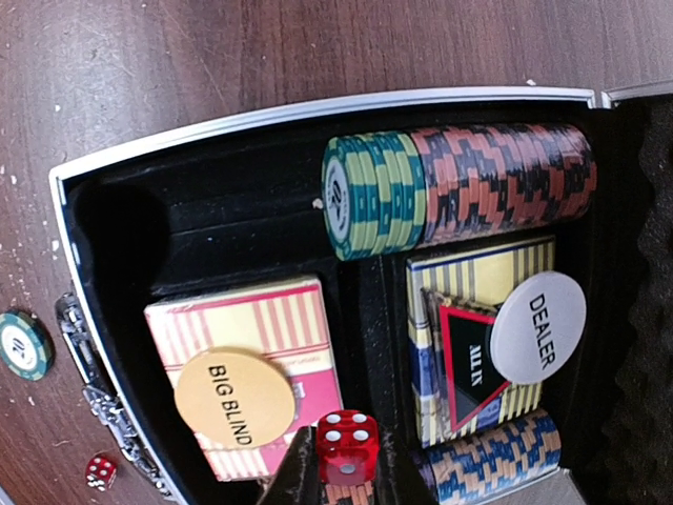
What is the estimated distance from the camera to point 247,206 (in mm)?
130

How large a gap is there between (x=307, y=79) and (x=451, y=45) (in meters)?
0.063

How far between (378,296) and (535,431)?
109mm

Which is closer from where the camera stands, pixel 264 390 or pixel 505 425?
pixel 264 390

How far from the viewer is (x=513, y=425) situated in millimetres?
151

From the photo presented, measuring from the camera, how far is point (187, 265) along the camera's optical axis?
0.123 metres

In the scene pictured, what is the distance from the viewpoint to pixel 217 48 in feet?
0.389

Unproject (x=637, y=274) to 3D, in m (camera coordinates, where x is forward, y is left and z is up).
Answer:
(0.115, -0.126, -0.010)

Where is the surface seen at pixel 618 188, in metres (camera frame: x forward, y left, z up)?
(0.110, -0.109, 0.024)

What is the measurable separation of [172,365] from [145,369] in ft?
0.036

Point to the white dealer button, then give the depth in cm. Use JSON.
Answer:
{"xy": [538, 326], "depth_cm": 12.0}

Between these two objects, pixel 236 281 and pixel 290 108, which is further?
pixel 236 281

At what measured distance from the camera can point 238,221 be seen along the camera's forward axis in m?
0.130

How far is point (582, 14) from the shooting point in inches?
5.13

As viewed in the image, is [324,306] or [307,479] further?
[324,306]

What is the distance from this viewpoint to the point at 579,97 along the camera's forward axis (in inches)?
4.24

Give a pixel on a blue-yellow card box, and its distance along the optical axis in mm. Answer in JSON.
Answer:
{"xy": [472, 279], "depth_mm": 127}

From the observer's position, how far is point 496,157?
0.100 meters

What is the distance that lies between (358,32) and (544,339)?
0.142 m

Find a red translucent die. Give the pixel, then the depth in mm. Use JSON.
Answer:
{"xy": [347, 442], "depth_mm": 81}
